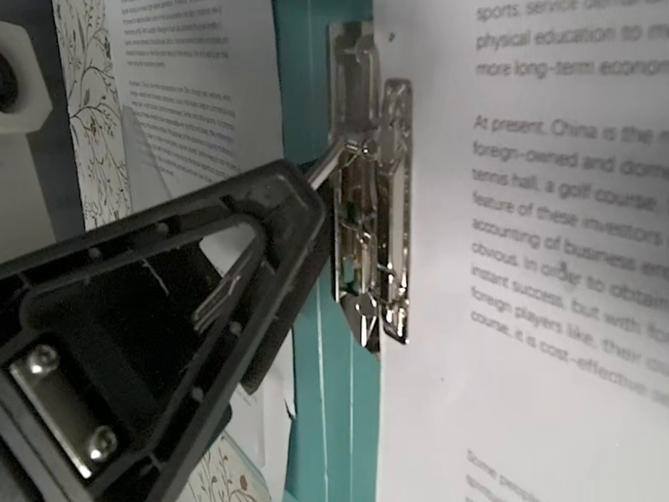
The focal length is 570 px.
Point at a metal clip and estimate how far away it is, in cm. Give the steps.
Pixel: (366, 161)
Opposite edges: (357, 337), (364, 21)
Apparent size = sqrt((364 - 357)^2 + (337 - 21)^2) = 316 px
Real size ≈ 9.3 cm
Distance from the camera = focal length * real size / apparent size = 570 * 9.3 / 316 = 16.8 cm
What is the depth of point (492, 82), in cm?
12.6
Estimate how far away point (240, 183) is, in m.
0.123
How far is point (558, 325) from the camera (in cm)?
12.4
